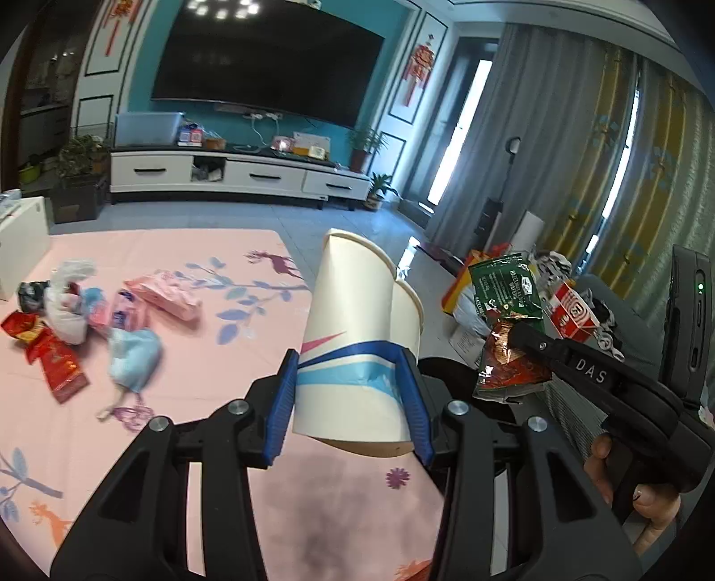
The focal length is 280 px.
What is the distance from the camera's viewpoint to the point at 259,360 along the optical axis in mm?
332

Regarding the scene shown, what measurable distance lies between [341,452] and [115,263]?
48.4cm

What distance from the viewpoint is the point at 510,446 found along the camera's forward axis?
58mm

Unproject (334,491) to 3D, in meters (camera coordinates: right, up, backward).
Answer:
(-0.013, -0.203, -0.219)

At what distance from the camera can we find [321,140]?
2067 mm

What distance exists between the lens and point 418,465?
26.2cm

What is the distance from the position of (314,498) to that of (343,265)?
0.766 feet

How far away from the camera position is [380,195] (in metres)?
2.63

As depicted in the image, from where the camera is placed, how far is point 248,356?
332mm

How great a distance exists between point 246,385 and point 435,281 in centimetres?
159.8

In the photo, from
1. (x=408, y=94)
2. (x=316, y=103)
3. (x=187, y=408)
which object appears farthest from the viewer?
(x=408, y=94)

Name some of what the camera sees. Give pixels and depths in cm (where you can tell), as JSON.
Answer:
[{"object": "white plastic bag", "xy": [67, 304]}, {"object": "pink tablecloth", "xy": [223, 357], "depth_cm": 31.6}, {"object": "white paper cup", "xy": [357, 339], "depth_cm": 10.0}, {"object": "light blue wad", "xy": [133, 357], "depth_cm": 22.3}, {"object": "red packet", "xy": [53, 362]}]

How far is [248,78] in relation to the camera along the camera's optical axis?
1.47 meters

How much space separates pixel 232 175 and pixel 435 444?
6.530 ft

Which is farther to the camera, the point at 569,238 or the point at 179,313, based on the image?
the point at 569,238

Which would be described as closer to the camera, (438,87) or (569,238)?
(569,238)

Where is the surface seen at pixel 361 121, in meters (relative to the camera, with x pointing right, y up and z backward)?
(0.130, 1.485, -2.141)

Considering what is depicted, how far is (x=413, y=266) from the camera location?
5.961ft
